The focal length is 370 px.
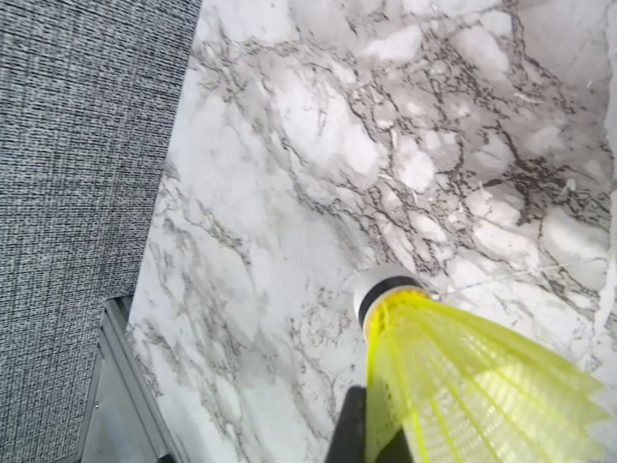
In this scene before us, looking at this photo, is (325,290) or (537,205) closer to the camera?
(537,205)

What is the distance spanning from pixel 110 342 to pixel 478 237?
537mm

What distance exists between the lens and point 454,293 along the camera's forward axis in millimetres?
188

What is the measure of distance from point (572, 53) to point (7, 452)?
803mm

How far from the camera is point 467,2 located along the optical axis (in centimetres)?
17.2

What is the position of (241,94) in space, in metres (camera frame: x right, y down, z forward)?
(-0.056, -0.112, 0.323)

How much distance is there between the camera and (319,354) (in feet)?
0.872

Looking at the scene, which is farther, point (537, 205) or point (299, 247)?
point (299, 247)

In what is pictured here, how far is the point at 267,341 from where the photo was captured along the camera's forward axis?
1.015 ft

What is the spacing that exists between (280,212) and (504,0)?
0.646 ft

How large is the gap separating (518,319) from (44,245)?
1.704 feet

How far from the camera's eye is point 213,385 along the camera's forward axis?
37.0 cm

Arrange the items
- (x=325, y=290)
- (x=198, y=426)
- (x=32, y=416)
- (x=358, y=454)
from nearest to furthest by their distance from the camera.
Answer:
(x=358, y=454) → (x=325, y=290) → (x=198, y=426) → (x=32, y=416)

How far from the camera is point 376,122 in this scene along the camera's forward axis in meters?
0.219

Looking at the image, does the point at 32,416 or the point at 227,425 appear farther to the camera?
the point at 32,416

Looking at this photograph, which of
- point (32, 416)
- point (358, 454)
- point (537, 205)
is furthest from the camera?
point (32, 416)

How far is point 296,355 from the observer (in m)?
0.284

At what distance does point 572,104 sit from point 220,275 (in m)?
0.302

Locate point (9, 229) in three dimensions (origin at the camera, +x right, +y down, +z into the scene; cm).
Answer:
(-32.1, -0.5, 46.1)

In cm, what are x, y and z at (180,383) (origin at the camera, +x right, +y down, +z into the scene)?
(-12.6, 14.3, 41.7)

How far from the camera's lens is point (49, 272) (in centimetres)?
51.1

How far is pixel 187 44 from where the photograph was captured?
1.468 ft

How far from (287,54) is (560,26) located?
19.0cm
